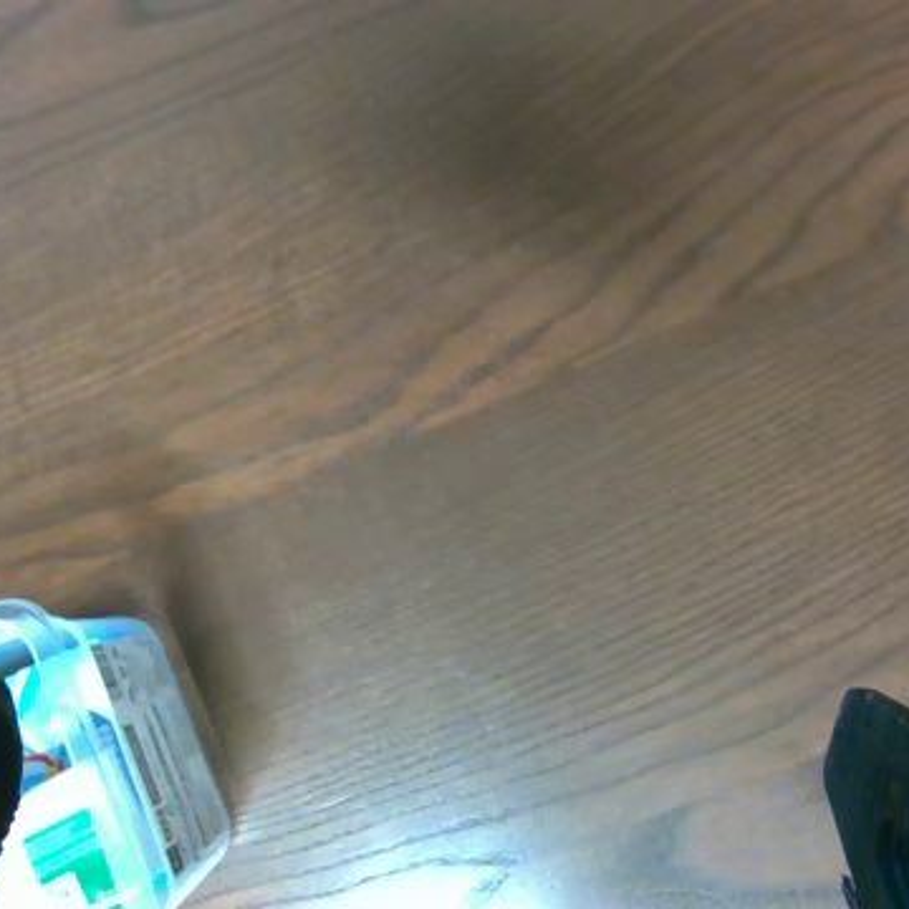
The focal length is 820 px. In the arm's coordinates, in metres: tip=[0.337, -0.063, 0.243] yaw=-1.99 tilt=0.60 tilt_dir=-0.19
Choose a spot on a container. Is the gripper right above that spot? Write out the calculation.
Container: pixel (117, 834)
Going straight down, the gripper lands at: (521, 629)
Offset right in the image ≈ -0.141 m
Offset up in the image ≈ -0.071 m
Image right, in the arm's axes = (cos(yaw), sin(yaw)) = (cos(-1.99), sin(-1.99)) = (-0.407, -0.913)
Image up, in the arm's axes = (-sin(yaw), cos(yaw)) = (0.913, -0.407)
Move = offset right × image right + offset up × image up = -0.141 × (-0.407, -0.913) + (-0.071) × (0.913, -0.407) = (-0.007, 0.158) m
Target = tip + move = (0.337, -0.063) + (-0.007, 0.158) = (0.330, 0.095) m
Distance to move = √((-0.007)² + 0.158²) = 0.158 m
Lined up (within 0.02 m)? 0.158 ≥ 0.02, so no
